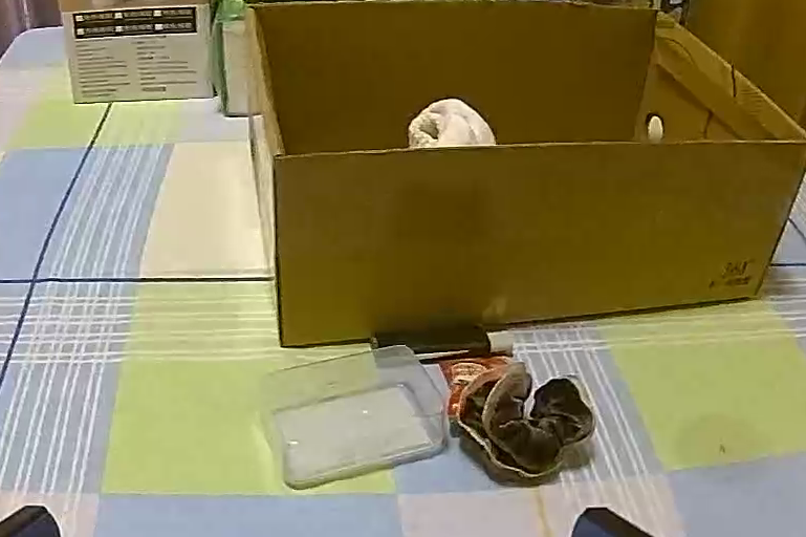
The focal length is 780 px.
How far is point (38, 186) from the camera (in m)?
0.58
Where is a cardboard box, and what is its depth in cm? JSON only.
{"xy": [580, 214], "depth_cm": 41.3}
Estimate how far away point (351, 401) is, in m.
0.42
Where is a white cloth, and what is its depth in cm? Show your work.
Location: (440, 124)
Edges: (410, 124), (484, 121)
Span in pixels = sqrt((484 - 410)^2 + (124 - 121)^2) = 74 px
Actual span ≈ 4.8 cm
Depth = focal length * actual span / span in pixels = 780 * 4.8 / 74 = 50.6 cm
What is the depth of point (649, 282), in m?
0.46
